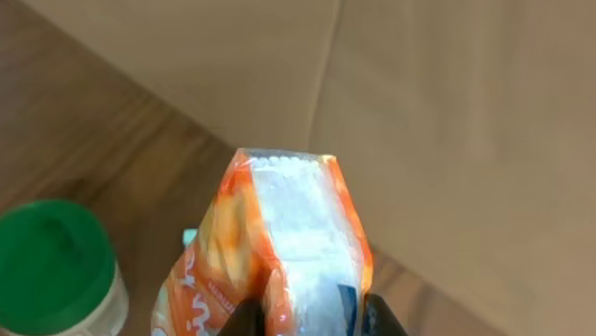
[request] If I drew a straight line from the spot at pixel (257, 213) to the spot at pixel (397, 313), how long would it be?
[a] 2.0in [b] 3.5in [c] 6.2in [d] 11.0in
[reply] d
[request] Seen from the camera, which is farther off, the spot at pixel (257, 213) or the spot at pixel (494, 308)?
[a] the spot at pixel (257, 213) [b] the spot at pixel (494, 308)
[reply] b
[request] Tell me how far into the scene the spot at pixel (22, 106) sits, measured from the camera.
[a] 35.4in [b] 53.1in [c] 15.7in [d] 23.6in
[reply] c
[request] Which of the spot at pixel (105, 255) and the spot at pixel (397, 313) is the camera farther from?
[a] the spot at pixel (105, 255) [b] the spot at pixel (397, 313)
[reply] b
